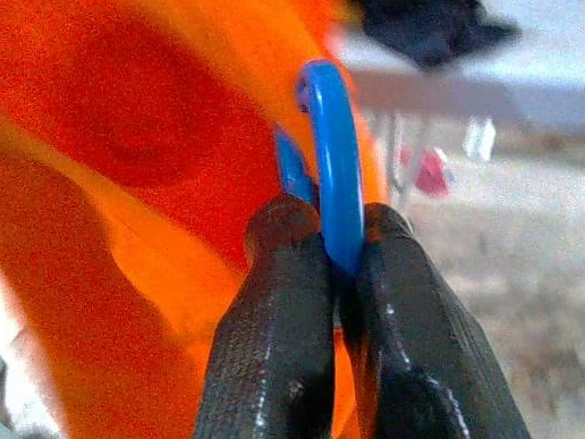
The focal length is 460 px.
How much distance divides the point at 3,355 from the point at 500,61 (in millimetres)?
1078

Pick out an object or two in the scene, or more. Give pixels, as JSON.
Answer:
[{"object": "blue plastic hanger", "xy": [329, 165]}]

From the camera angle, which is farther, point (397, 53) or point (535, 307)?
point (535, 307)

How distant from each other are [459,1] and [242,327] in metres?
0.436

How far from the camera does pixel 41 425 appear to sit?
870mm

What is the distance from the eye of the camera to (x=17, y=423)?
2.866 ft

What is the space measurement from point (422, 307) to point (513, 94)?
0.359 meters

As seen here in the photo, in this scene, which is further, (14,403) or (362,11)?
(14,403)

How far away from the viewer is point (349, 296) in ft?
0.248

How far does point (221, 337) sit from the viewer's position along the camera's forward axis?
6.3 cm

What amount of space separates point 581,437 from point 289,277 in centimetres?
103.0

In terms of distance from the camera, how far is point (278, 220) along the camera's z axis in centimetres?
8.5

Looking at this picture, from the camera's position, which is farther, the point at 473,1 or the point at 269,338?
the point at 473,1

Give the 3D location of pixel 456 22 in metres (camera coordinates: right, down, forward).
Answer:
(0.139, -0.168, 0.383)

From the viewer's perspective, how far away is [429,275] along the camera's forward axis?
6.9 centimetres

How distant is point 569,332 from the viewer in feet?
3.358

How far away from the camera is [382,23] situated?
1.315 ft

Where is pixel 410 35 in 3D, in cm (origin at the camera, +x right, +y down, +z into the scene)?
(9.9, -15.4, 37.9)
